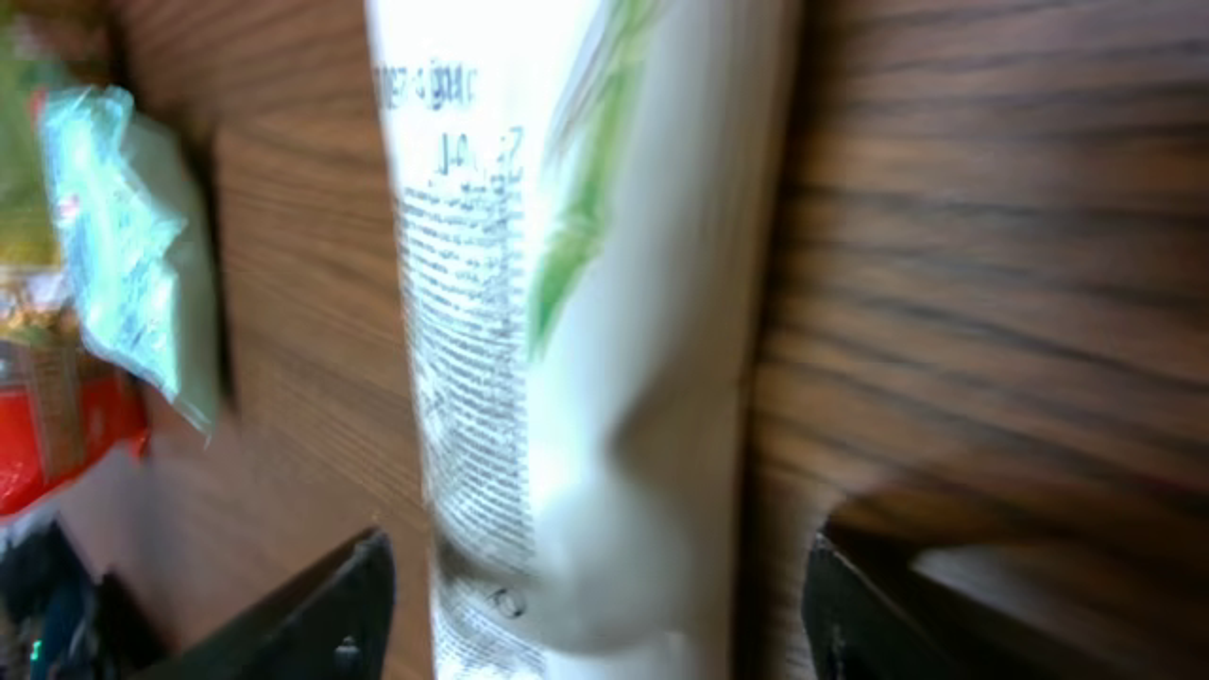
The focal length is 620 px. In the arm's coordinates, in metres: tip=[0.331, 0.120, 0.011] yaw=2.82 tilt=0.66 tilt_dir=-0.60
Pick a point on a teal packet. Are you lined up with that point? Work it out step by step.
Teal packet: pixel (127, 214)
Spot straight below the gripper: (597, 562)
Gap right in the picture ≈ -0.214 m
Gap up in the picture ≈ 0.045 m
Picture right, in the arm's axes = (cos(yaw), sin(yaw)) = (cos(2.82), sin(2.82)) = (-0.949, 0.316)
Picture up, in the arm's axes = (-sin(yaw), cos(yaw)) = (-0.316, -0.949)
Move = gap right · picture right + gap up · picture up = -0.214 · (-0.949, 0.316) + 0.045 · (-0.316, -0.949) = (0.189, -0.110) m
Goal = tip + move = (0.331, 0.120) + (0.189, -0.110) = (0.520, 0.010) m
Length of the move = √(0.189² + (-0.110)²) = 0.219 m
Lined up (within 0.02 m)? 0.219 ≥ 0.02, so no
